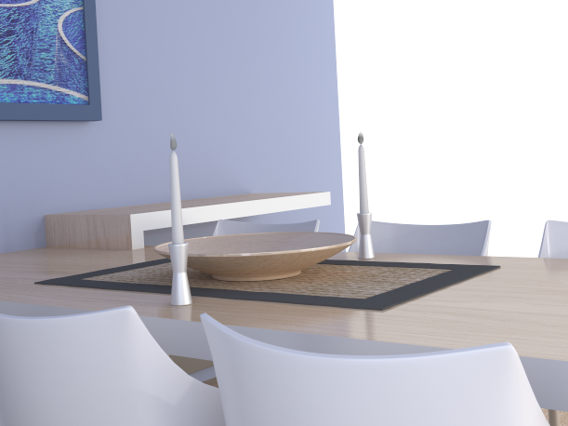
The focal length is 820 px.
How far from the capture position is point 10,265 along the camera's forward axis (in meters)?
2.50

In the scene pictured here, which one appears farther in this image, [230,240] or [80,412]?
[230,240]

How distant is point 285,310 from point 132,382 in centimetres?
39

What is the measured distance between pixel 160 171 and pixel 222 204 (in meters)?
0.50

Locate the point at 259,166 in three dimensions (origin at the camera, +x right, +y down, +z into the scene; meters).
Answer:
(-0.12, -0.24, 4.18)

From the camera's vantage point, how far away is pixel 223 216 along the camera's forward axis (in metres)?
3.21

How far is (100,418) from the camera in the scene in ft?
4.20

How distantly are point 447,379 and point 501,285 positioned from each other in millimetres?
866

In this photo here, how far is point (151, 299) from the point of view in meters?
1.75

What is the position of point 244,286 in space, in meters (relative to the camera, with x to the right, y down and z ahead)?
(-0.09, 0.16, 1.85)

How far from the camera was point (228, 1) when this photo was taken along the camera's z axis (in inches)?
157

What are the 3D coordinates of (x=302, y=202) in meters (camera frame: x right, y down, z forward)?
(0.08, -0.05, 3.67)

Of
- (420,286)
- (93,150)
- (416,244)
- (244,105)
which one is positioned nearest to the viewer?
(420,286)

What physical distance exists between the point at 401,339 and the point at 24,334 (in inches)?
23.2

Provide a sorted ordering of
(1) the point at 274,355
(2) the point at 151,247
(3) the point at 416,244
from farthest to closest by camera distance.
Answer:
(2) the point at 151,247 > (3) the point at 416,244 > (1) the point at 274,355

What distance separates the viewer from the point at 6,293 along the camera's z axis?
1.92 m

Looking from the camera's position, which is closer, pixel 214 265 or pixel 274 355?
pixel 274 355

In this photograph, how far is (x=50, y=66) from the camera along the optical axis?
3.00m

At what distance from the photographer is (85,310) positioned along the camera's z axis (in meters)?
1.65

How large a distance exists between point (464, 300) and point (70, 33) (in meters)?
2.07

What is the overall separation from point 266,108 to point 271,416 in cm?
328

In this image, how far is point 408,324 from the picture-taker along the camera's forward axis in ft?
4.55

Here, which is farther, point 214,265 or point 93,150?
point 93,150
